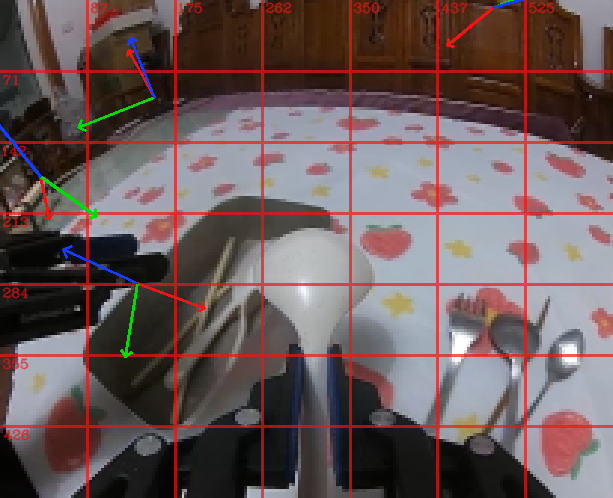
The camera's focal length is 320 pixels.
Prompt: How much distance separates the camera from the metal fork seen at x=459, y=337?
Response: About 8.0 inches.

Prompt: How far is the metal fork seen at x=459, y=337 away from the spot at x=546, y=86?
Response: About 46.1 inches.

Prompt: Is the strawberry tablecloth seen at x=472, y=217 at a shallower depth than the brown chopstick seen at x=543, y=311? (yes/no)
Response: No.

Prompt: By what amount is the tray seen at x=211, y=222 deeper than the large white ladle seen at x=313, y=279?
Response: About 6.5 inches.

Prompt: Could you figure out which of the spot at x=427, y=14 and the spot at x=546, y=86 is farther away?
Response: The spot at x=427, y=14.

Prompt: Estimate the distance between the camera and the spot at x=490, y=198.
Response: About 13.4 inches.

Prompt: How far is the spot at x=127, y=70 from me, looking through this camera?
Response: About 59.3 inches.

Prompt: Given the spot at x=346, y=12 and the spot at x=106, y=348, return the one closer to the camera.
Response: The spot at x=106, y=348.

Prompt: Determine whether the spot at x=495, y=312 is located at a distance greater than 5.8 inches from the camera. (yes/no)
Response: Yes.

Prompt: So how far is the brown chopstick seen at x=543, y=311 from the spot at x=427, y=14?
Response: About 48.4 inches.

